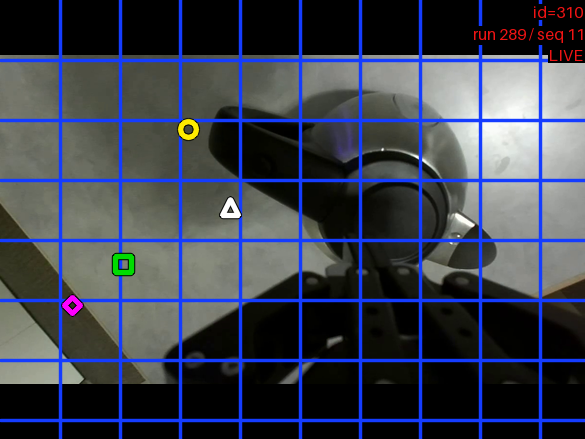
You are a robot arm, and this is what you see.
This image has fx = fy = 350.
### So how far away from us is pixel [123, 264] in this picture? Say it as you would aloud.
five hundred eighty-one millimetres

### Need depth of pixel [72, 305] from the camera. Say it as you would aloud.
one thousand nine hundred forty-five millimetres

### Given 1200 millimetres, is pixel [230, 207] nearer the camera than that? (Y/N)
Y

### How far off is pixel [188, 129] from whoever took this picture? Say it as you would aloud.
four hundred seventy-six millimetres

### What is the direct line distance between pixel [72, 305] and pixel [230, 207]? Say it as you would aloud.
one thousand eight hundred eighty millimetres

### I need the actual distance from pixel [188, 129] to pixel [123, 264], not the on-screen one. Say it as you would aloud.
two hundred fifty-eight millimetres

